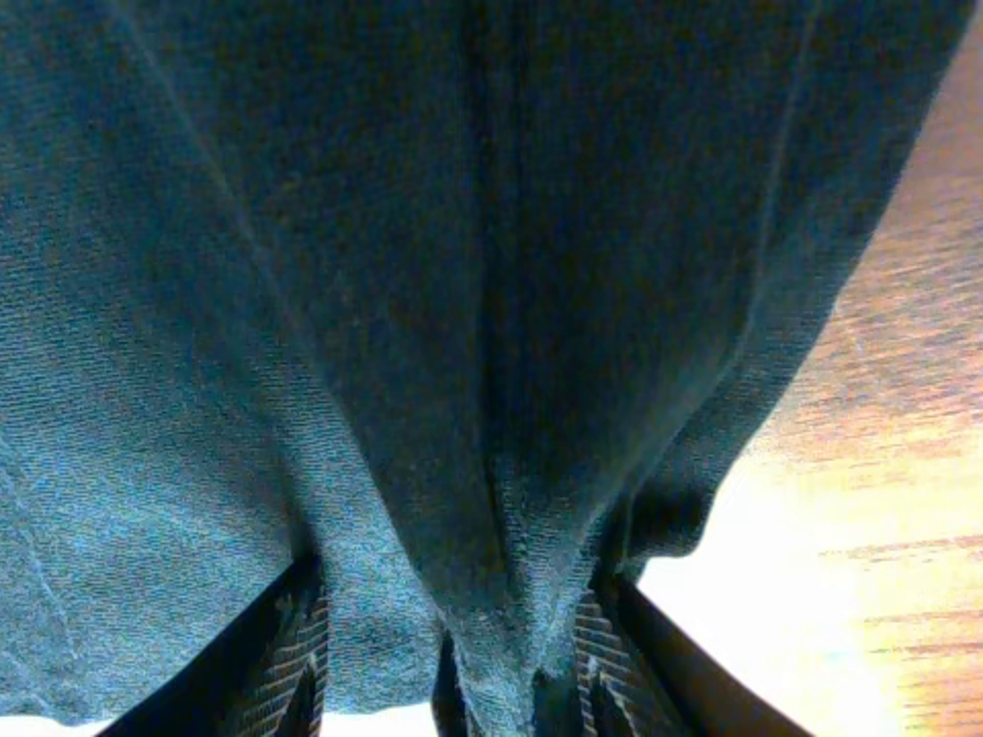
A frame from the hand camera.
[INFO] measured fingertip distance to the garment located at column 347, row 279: 2.2 inches
